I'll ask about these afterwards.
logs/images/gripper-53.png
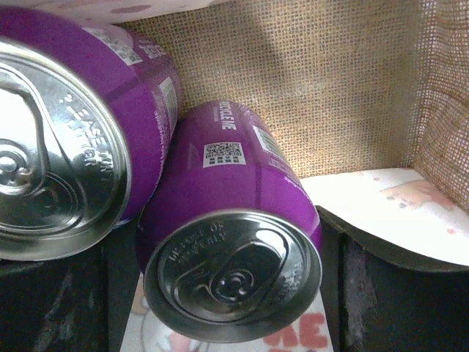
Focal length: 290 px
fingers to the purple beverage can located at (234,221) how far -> 2.9 in
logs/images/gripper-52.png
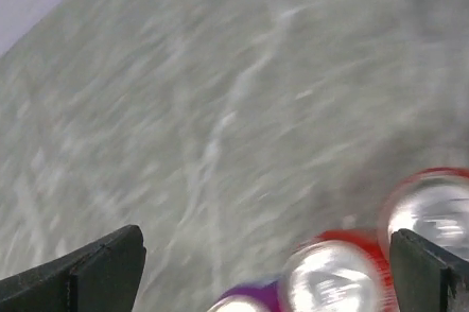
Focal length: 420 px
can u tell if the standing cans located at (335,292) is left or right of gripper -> right
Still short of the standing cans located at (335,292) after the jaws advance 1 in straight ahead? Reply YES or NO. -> NO
